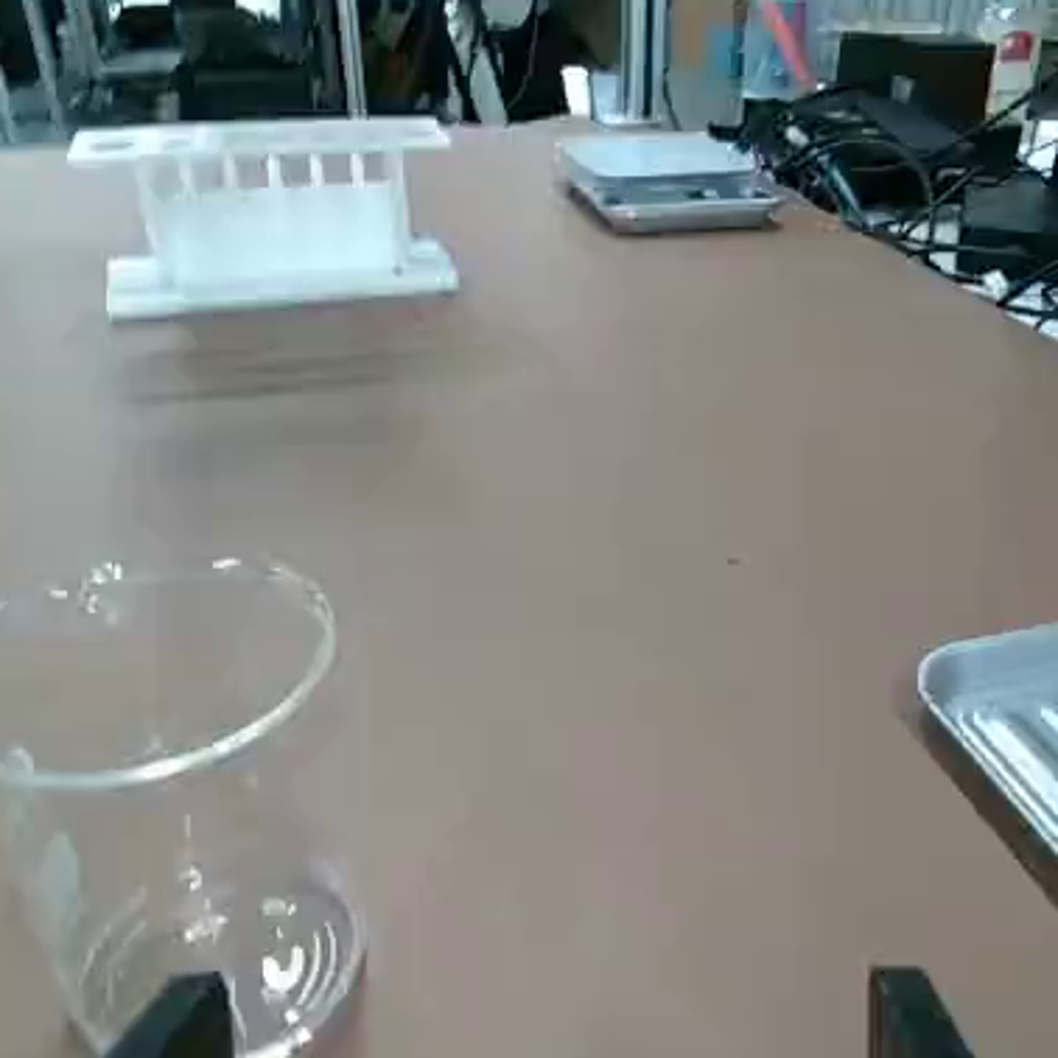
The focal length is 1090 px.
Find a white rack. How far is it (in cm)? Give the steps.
Pixel: (284, 211)
Edges: (256, 125), (271, 303)
Span in the image = sqrt((271 - 256)^2 + (303 - 125)^2) = 179 px
Actual span: about 10.6 cm
Distance from the camera = focal length * actual span / span in the image = 1090 * 10.6 / 179 = 64.5 cm
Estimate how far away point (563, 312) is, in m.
0.690
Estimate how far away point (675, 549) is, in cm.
44.6
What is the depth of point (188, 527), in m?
0.454
